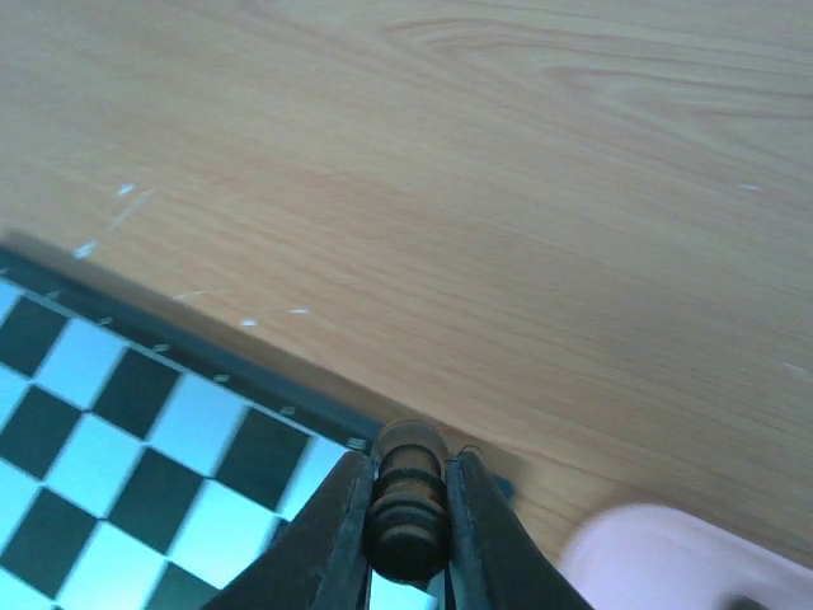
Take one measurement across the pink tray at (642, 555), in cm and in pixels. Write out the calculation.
Actual size ~ 7.3 cm
Opposite edges: (562, 557), (781, 557)
Apparent size = 781 - 562 = 219 px
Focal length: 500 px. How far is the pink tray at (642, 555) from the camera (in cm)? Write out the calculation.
Distance = focal length * actual size / apparent size = 500 * 7.3 / 219 = 16.7 cm
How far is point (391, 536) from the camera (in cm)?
7.3
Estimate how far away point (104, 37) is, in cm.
29.6
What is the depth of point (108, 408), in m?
0.21
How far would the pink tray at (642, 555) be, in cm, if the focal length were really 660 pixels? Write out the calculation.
Distance = focal length * actual size / apparent size = 660 * 7.3 / 219 = 22.0 cm
